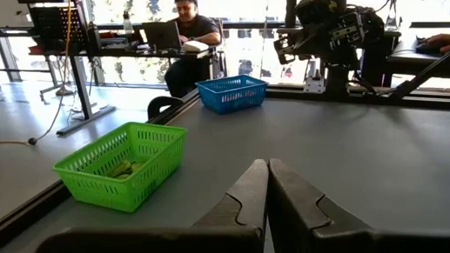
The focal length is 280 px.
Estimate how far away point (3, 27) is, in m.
3.616
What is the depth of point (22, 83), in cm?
417.3
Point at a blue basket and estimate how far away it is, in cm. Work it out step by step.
Position in the image: (234, 93)
Edges: (201, 99), (265, 89)
Size in pixels = √((265 - 201)² + (99 - 89)²) = 65 px
Actual size ≈ 16.1 cm
Distance = focal length · actual size / size in pixels = 280 · 16.1 / 65 = 69.4 cm
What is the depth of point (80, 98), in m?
2.962
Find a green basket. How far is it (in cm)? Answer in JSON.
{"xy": [139, 142], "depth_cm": 47.1}
